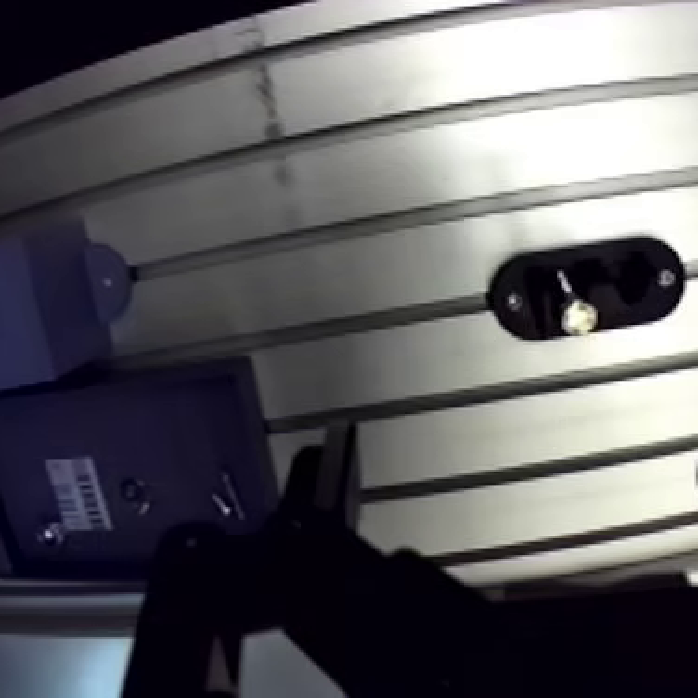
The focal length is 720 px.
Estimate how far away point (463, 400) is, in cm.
39.2
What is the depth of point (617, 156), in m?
0.347
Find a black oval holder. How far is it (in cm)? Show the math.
Location: (630, 320)
Edges: (487, 303), (686, 273)
Size in the image = √((686 - 487)² + (303 - 273)²) = 201 px
True size ≈ 10.6 cm
Distance from the camera = focal length · true size / size in the image = 720 · 10.6 / 201 = 38.0 cm
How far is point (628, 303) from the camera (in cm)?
32.9
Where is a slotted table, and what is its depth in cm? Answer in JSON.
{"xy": [554, 151], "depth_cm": 34.9}
